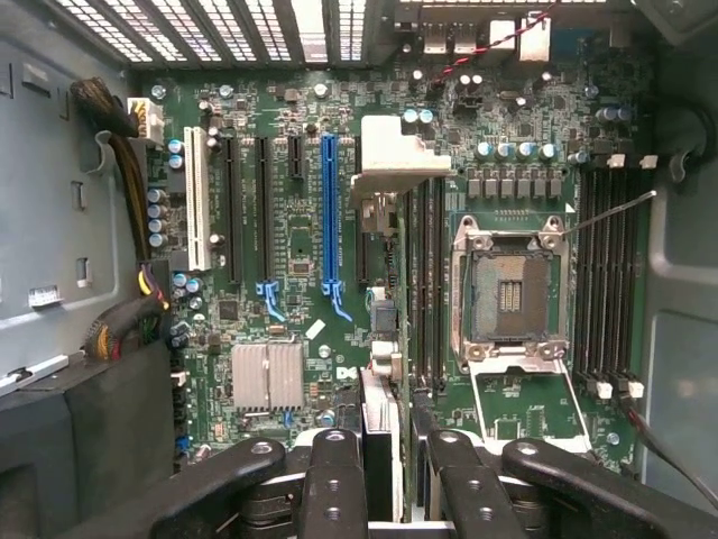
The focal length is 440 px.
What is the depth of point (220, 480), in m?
0.097
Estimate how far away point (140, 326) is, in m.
0.242
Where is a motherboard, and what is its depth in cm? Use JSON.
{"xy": [450, 283], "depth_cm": 28.4}
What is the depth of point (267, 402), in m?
0.283
